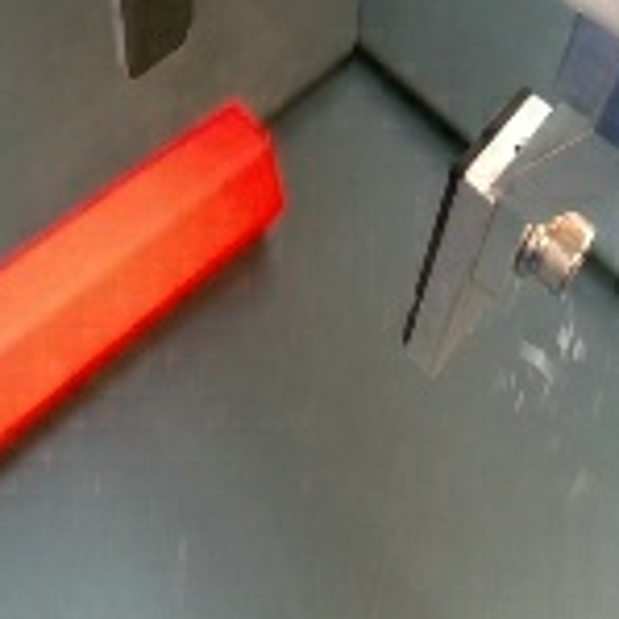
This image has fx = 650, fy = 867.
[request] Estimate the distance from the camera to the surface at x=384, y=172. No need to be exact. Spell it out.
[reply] two hundred eighty-four millimetres
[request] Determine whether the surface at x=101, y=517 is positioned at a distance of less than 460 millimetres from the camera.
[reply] yes
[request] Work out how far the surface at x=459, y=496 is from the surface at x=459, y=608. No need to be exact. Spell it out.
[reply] twenty-eight millimetres
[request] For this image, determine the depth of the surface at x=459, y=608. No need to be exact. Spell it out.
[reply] two hundred six millimetres
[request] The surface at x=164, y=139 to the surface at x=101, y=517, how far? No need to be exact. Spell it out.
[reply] one hundred twelve millimetres
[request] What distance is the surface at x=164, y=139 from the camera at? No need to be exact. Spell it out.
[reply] two hundred fifty-three millimetres
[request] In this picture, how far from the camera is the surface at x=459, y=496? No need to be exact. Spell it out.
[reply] two hundred twenty-two millimetres
